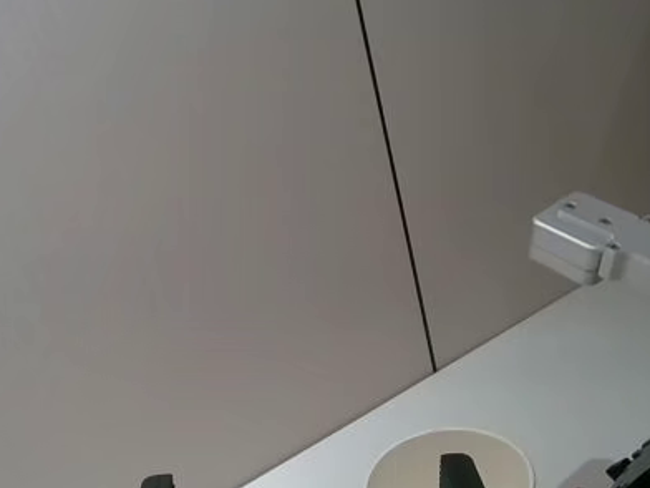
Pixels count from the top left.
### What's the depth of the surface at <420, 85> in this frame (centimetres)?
Approximately 57.2 centimeters

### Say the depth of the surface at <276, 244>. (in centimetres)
Approximately 52.3 centimeters

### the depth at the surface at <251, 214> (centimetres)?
Approximately 50.6 centimeters

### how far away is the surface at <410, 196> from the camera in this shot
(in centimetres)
Approximately 58.7 centimeters

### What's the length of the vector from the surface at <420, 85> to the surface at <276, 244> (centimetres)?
Approximately 18.8 centimeters

